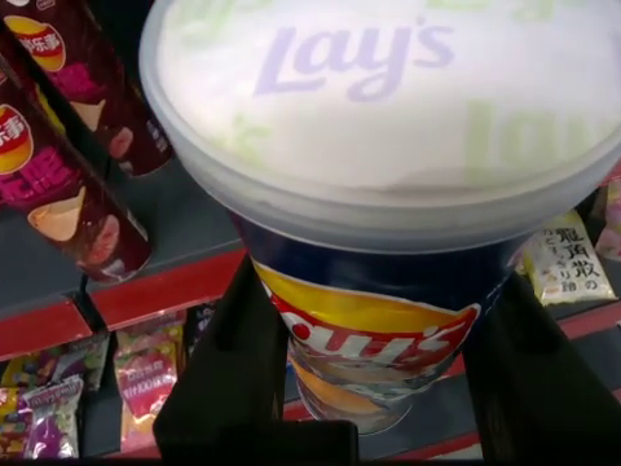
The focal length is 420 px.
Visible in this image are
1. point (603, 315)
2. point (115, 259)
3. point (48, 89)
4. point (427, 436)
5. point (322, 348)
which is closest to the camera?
point (322, 348)

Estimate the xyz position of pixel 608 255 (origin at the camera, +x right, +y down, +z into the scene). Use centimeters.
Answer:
(54.5, 4.2, 73.7)

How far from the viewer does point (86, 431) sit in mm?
768

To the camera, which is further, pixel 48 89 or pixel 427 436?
pixel 427 436

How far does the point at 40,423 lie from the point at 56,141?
2.225 ft

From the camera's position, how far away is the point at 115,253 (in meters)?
0.369

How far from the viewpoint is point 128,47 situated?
536 mm

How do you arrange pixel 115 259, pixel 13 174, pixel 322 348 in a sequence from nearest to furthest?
pixel 322 348 < pixel 13 174 < pixel 115 259

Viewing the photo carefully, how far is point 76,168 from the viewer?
1.063 feet

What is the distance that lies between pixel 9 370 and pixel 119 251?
0.711m

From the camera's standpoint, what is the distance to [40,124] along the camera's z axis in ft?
0.972

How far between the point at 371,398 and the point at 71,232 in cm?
31.7

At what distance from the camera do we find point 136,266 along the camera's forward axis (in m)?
0.388

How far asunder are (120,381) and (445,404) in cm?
71.3

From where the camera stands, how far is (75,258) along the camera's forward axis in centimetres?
36.1

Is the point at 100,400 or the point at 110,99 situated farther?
the point at 100,400

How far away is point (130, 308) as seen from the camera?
0.398 m

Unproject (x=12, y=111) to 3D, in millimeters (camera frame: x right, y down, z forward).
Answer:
(-188, -76, 279)

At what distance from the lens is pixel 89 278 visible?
1.301 feet

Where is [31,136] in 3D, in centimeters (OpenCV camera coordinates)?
(-18.5, -6.4, 29.1)

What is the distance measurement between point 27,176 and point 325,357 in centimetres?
29.9

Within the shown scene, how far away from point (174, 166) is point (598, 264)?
71.7cm

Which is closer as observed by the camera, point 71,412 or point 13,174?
point 13,174
